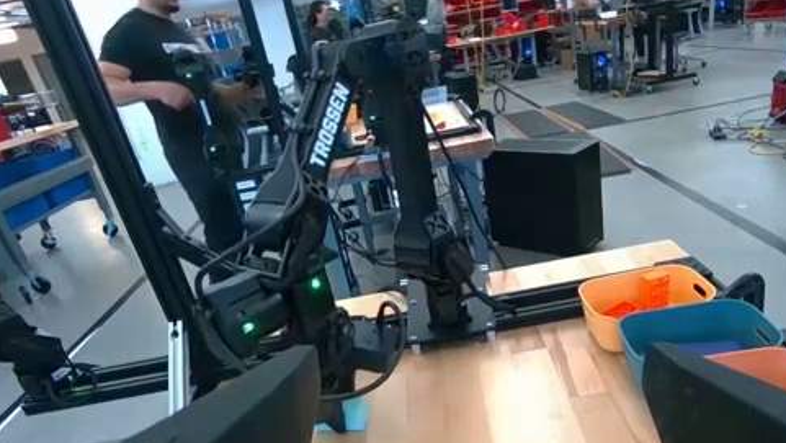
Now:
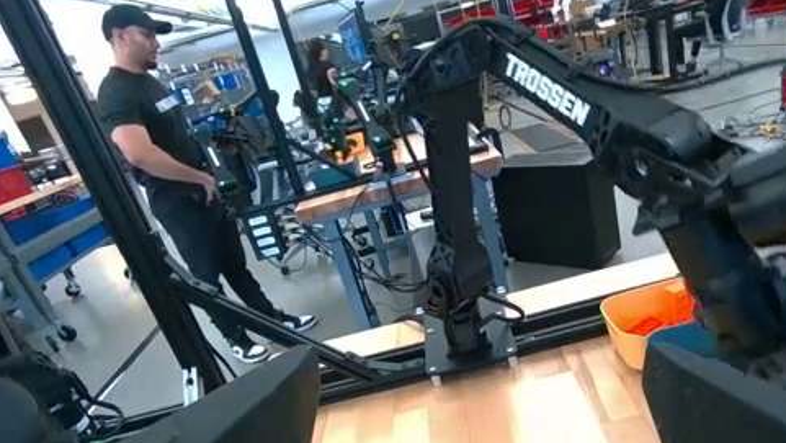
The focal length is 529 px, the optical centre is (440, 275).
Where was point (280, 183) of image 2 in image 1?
[269, 149]
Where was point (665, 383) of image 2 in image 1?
on the gripper
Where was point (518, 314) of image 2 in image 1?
[499, 292]
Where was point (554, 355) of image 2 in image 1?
[531, 332]
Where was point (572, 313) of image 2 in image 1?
[551, 294]
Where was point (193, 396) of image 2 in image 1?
[178, 352]
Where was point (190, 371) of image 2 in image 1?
[175, 324]
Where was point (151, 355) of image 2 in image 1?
[128, 311]
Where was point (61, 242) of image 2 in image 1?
[38, 192]
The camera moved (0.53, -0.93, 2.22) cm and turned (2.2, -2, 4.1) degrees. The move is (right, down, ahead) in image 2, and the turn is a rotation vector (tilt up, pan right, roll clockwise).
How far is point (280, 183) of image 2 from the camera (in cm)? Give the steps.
Match in image 1: (269, 149)
Lens distortion: small
Without the rotation = (269, 149) rotated by (-2.2, 2, -4.1) degrees = (283, 183)
Disparity in x = 283 - 280 = 3 px, too small to triangulate
Estimated depth ~ 205.4 cm
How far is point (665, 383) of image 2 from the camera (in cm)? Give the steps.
Match in image 1: it moves with the camera, so can't triangulate
Estimated depth ~ 9.8 cm
